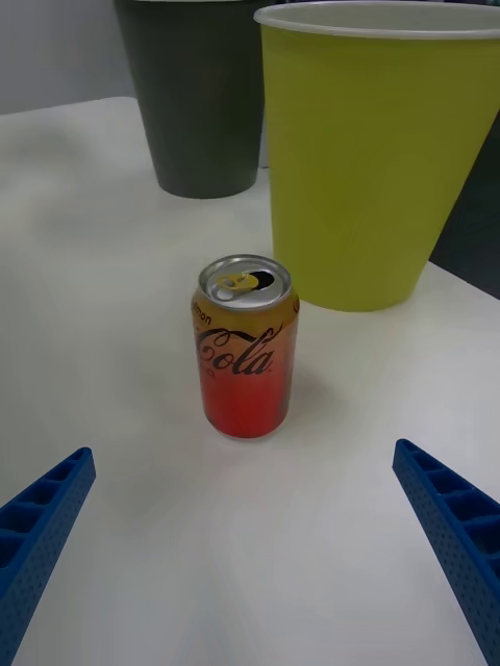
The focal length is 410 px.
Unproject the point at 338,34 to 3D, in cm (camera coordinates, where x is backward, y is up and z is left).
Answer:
(-24.6, 18.4, -5.6)

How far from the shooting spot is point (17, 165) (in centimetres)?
69.6

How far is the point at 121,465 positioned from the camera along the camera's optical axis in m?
0.289

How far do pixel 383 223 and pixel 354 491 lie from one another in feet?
0.696

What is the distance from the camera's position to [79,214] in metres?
0.570

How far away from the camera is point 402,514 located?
0.873ft

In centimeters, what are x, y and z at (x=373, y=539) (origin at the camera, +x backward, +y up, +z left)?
(-25.5, -12.8, -8.0)

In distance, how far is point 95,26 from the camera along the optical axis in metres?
0.978

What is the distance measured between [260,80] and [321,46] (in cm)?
29.9

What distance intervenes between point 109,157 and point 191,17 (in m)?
0.359

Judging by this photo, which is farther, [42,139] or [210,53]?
[42,139]

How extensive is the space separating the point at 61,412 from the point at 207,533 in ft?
0.492

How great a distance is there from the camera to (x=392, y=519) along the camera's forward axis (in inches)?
10.37

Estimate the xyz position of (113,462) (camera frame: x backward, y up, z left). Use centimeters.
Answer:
(-29.0, -9.0, 9.4)

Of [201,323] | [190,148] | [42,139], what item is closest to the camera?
[201,323]

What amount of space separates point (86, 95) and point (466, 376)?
113.9cm

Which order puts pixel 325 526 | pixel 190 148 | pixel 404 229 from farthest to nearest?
pixel 190 148, pixel 404 229, pixel 325 526

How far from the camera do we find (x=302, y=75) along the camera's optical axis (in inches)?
11.01

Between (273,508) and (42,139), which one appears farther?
(42,139)

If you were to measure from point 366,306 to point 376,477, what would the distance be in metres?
0.181

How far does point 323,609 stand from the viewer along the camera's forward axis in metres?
0.227

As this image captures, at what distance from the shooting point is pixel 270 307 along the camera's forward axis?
22.7 centimetres
